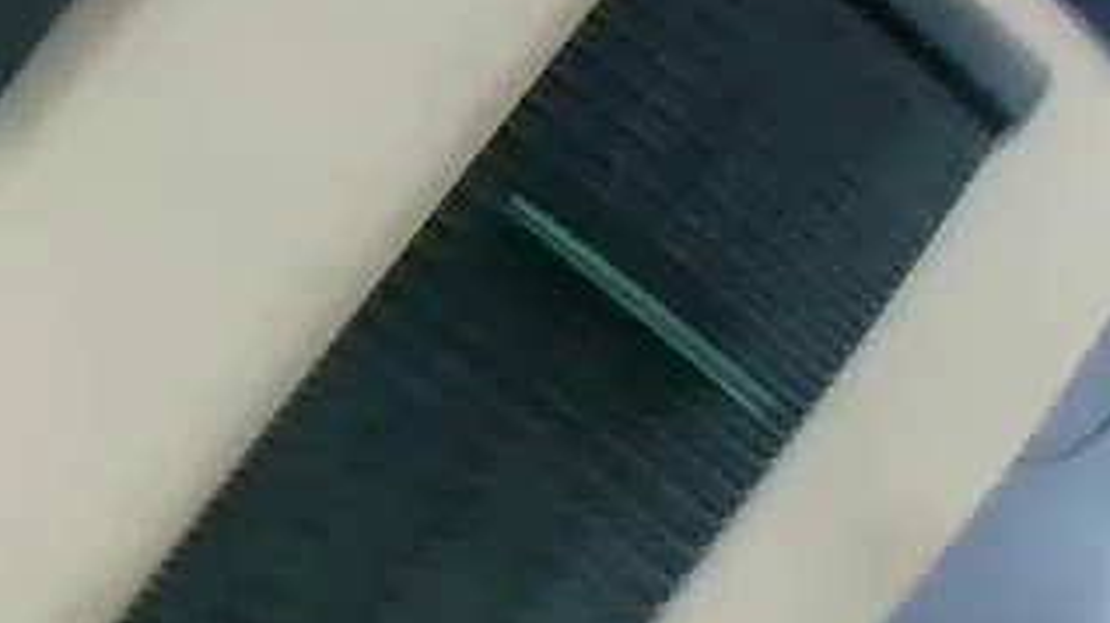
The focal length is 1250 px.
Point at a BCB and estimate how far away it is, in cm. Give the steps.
Position in the image: (649, 316)
Endpoints: (513, 201), (770, 413)
Span in pixels = √((770 - 513)² + (413 - 201)²) = 333 px
Physical span ≈ 13.9 cm
Distance from the camera = focal length × physical span / span in pixels = 1250 × 13.9 / 333 = 52.2 cm
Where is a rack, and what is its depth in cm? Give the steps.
Position in the image: (562, 400)
Endpoints: (391, 271), (720, 526)
Span in pixels = √((720 - 391)² + (526 - 271)²) = 416 px
Physical span ≈ 17.3 cm
Distance from the camera = focal length × physical span / span in pixels = 1250 × 17.3 / 416 = 52.0 cm
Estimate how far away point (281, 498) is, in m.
0.503
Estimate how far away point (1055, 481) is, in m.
1.466
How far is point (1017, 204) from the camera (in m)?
0.529
